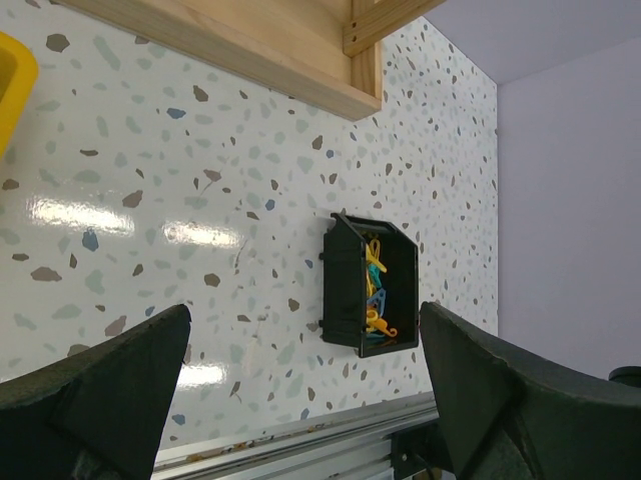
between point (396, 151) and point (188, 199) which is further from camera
Point (396, 151)

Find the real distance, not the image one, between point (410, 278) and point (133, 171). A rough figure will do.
37 centimeters

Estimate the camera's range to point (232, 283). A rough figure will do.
44 centimeters

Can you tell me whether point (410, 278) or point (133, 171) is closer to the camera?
Point (133, 171)

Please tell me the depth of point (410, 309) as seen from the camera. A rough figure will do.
54 centimeters

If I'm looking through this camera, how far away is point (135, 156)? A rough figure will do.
37 centimeters

